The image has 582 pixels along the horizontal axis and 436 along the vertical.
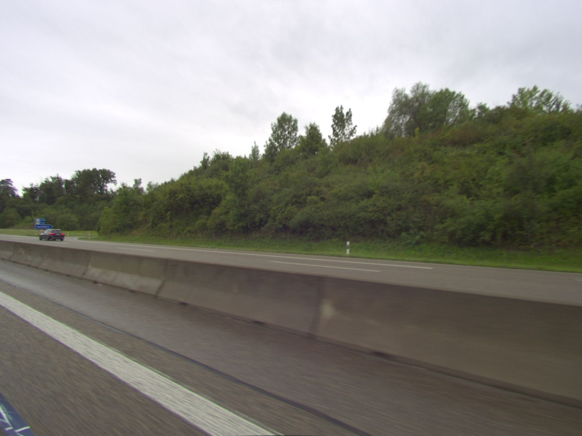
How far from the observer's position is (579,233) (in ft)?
67.3

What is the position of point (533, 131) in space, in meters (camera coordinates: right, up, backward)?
(21.33, 7.40, -32.55)

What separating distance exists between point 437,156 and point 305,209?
13.7 m

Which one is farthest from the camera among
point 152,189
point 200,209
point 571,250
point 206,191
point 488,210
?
point 152,189

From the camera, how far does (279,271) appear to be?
13859 millimetres

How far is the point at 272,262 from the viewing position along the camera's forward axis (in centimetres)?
1896

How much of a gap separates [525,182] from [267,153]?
154 feet

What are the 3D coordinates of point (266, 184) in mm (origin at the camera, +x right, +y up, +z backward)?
(-3144, 4130, -46295)

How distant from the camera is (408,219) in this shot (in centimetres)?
2825

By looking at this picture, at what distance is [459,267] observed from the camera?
18690 millimetres

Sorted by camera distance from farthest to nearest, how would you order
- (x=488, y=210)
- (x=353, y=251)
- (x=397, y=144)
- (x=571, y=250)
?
(x=397, y=144)
(x=353, y=251)
(x=488, y=210)
(x=571, y=250)

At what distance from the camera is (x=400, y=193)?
1188 inches

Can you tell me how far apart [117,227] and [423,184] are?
52.6 metres

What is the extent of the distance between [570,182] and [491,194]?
508 cm

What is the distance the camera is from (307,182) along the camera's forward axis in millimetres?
36600

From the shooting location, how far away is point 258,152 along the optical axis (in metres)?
69.7

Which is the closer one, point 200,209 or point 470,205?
point 470,205

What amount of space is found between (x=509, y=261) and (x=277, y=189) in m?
23.8

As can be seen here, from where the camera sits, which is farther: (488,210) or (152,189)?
(152,189)

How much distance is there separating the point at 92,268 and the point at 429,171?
2700 cm

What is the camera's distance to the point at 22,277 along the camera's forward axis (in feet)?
34.3

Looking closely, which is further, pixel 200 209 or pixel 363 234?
pixel 200 209

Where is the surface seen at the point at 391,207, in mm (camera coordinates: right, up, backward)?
(7887, 791, -28869)
